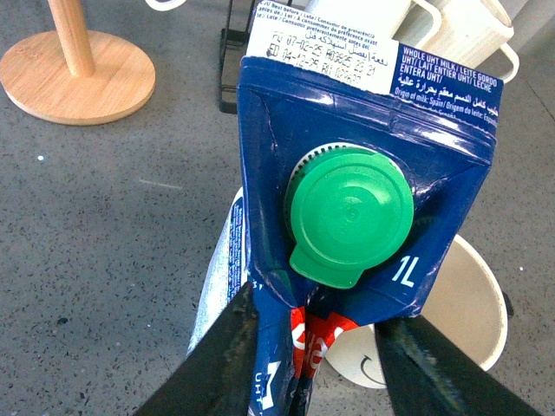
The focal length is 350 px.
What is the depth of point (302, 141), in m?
0.08
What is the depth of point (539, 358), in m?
0.29
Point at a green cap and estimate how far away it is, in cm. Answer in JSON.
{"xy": [350, 215], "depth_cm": 7.9}
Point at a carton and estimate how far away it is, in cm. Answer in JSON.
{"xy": [347, 138], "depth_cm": 8.2}
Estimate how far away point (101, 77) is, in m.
0.33
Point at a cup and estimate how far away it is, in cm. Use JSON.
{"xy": [465, 303], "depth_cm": 21.6}
